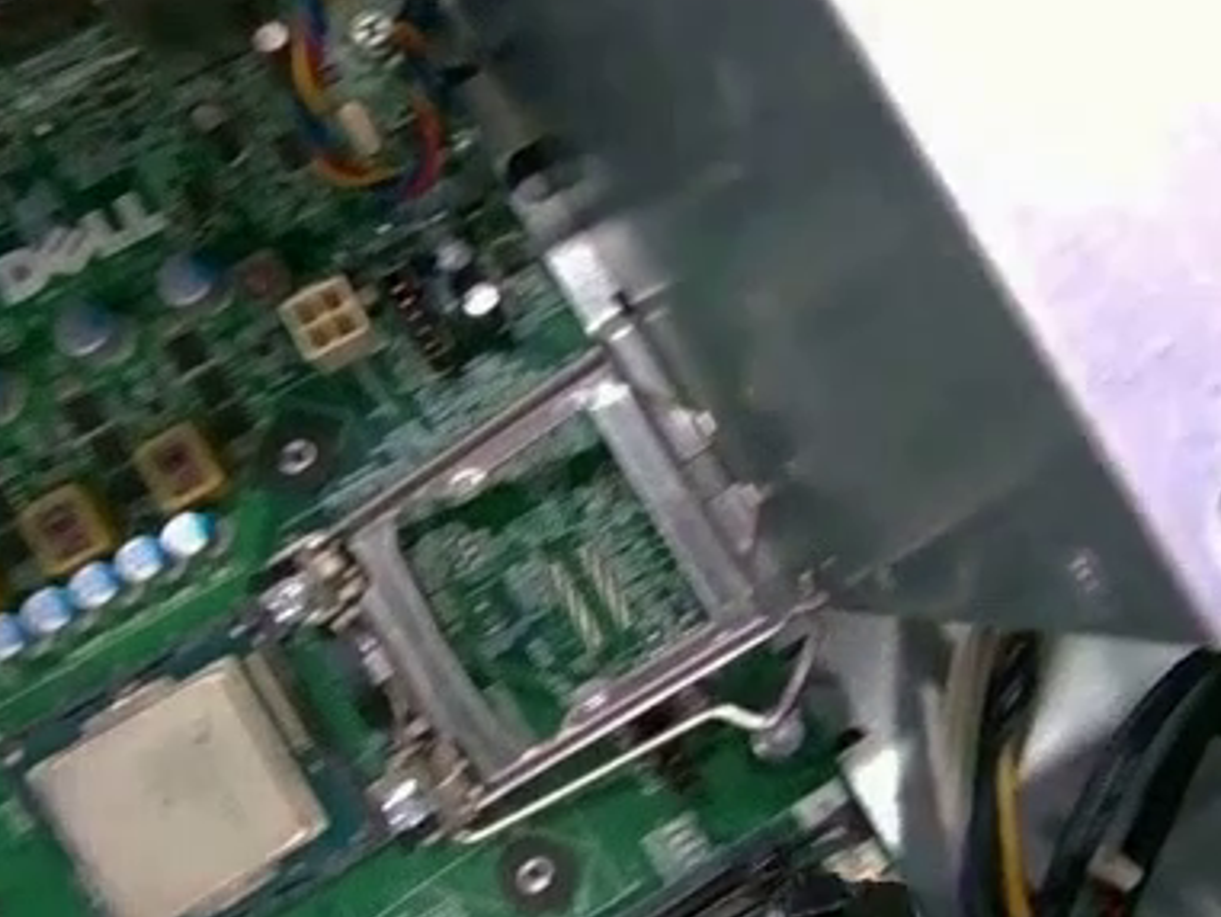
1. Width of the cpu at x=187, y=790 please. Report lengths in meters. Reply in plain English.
Width-wise, the cpu at x=187, y=790 comes in at 0.034 m.
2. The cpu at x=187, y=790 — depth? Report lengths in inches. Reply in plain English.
The depth of the cpu at x=187, y=790 is 7.3 in.
